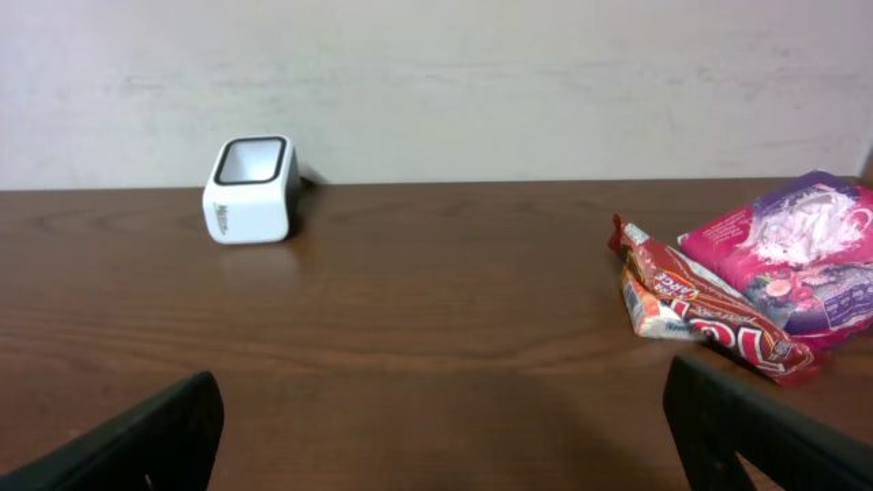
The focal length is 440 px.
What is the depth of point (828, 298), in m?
0.295
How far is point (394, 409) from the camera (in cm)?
29.6
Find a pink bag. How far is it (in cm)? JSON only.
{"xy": [786, 247], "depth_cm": 33.3}
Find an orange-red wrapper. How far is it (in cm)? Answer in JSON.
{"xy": [719, 314], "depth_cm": 31.4}
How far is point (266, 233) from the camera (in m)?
0.469
